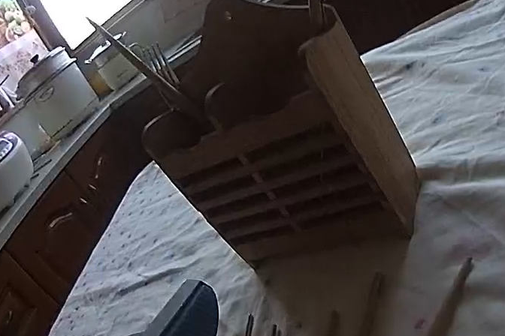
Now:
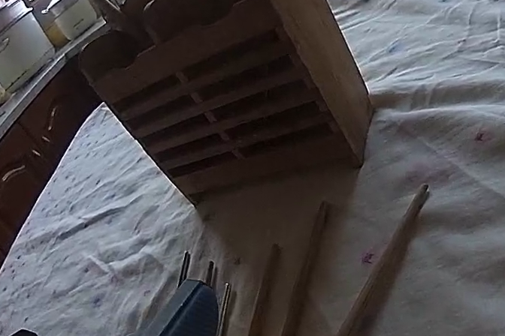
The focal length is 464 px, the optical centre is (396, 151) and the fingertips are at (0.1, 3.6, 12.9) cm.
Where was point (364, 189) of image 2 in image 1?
[414, 260]
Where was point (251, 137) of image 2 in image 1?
[308, 213]
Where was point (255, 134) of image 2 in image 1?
[312, 210]
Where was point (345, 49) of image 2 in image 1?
[393, 131]
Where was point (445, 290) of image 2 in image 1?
out of view
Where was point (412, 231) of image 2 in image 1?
[459, 300]
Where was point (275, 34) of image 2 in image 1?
[330, 126]
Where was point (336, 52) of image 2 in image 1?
[385, 136]
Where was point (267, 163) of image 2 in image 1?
[323, 235]
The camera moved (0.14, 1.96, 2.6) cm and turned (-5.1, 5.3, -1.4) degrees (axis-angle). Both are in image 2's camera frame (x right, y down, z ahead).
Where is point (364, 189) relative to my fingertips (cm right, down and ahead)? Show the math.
In image 1: (414, 260)
Lens distortion: too large to triangulate
Depth ≈ 24.2 cm
Right of the camera = (x − centre x) × depth ÷ focal length = (364 − 396) × 24.2 ÷ 464 = -1.7 cm
Down from the camera = (y − centre y) × depth ÷ focal length = (189 − 151) × 24.2 ÷ 464 = 2.0 cm
From the fingertips = (right, down, depth) − fingertips = (-1.7, 2.0, 24.2) − (0.1, 3.6, 12.9) = (-1.8, -1.6, 11.3) cm
If I closed now, would that point be between the fingertips? no
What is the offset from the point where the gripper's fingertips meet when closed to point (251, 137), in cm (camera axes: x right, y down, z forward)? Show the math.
In image 1: (308, 213)
Lens distortion: small
With the camera's turn undone = (308, 213) rotated by (5.1, -5.3, 1.4) degrees = (262, 170)
Parallax in y = 170 − 137 = 33 px
Pixels from centre = 170 − 151 = 19 px
Depth = (focal length × move down − pixels from centre × move ahead) ÷ parallax = (464 × 1.96 − 19 × 2.6) ÷ 33 = (909.44 − 49.4) ÷ 33 = 860.04 ÷ 33 = 26.1 cm
Right of the camera ≈ -8.4 cm
Down from the camera ≈ -0.8 cm
From the fingertips = (right, down, depth) − fingertips = (-8.4, -0.8, 26.1) − (0.1, 3.6, 12.9) = (-8.5, -4.4, 13.2) cm
If I closed now, would that point be between the fingertips? no
